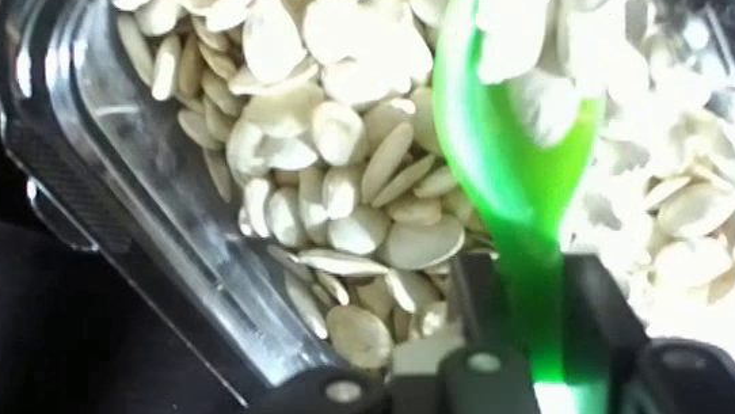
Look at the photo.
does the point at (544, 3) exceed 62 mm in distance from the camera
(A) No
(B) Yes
(B) Yes

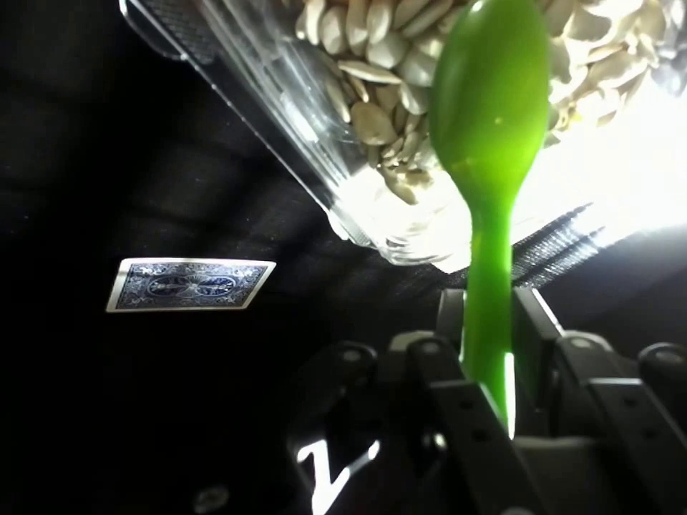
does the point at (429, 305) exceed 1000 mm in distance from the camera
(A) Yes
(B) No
(B) No

